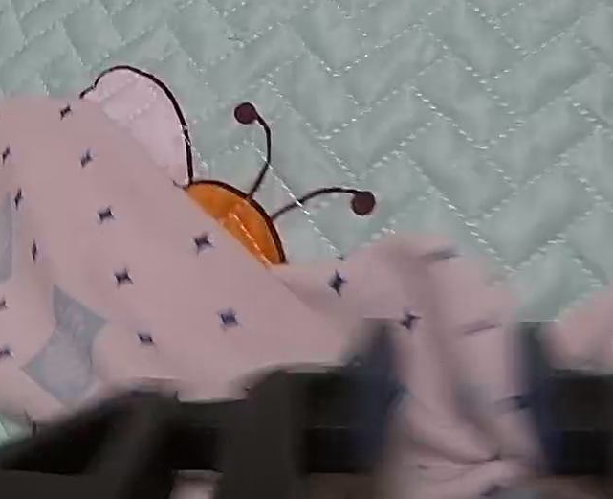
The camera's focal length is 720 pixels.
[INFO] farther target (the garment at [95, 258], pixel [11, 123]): pixel [11, 123]
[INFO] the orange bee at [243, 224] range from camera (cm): 19.5
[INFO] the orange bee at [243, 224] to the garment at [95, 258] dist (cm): 4.2
